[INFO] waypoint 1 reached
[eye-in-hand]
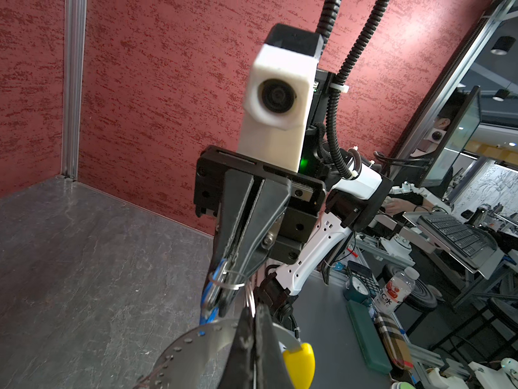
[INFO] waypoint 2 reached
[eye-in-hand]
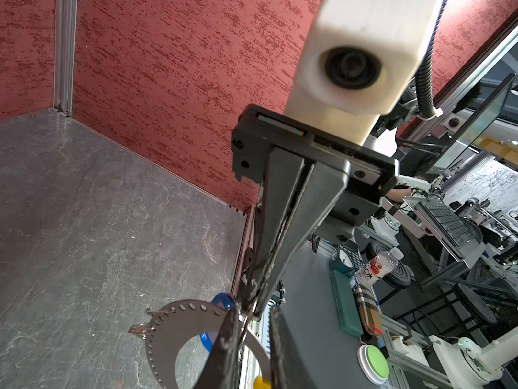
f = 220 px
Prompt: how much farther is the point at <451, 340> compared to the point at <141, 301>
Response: 40.5 cm.

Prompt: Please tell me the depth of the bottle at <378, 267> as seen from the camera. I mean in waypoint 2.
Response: 79.8 cm.

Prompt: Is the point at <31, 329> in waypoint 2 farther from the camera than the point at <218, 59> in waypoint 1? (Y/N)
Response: N.

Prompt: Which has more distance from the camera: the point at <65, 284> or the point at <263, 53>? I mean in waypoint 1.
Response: The point at <65, 284>.

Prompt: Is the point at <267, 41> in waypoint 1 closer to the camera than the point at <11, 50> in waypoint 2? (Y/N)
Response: Y.

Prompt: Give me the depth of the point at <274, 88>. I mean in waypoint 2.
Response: 65.4 cm.

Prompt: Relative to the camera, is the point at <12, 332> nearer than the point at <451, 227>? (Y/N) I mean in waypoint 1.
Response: Y.

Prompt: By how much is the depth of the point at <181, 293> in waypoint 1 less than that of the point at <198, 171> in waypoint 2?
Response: 26.2 cm.

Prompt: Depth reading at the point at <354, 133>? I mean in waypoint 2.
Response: 13.3 cm.

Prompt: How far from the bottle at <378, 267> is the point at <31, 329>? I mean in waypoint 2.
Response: 91.5 cm.

